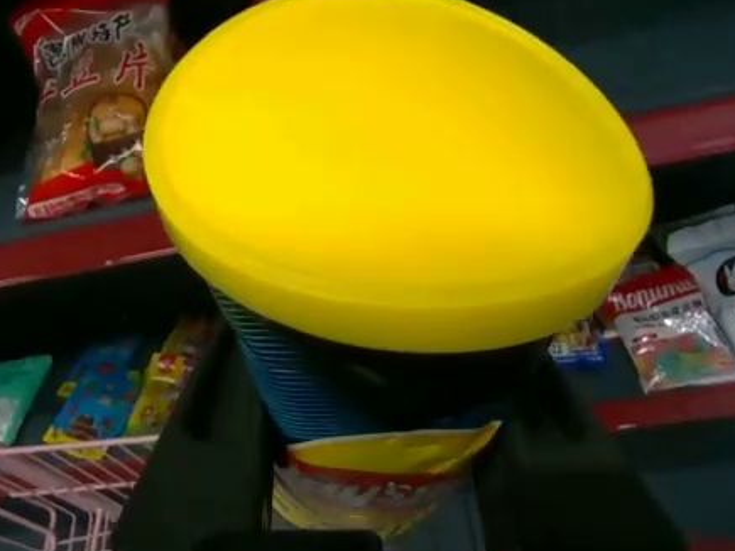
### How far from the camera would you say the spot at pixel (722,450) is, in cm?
The spot at pixel (722,450) sits about 102.6 cm away.

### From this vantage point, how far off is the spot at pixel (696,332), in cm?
Approximately 73.2 cm.

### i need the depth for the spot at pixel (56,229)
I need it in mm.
494 mm, roughly.

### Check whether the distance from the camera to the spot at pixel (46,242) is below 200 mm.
Nope

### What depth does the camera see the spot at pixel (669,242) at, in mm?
Its depth is about 805 mm.

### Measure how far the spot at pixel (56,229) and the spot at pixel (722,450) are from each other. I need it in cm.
Estimated: 113.3 cm.

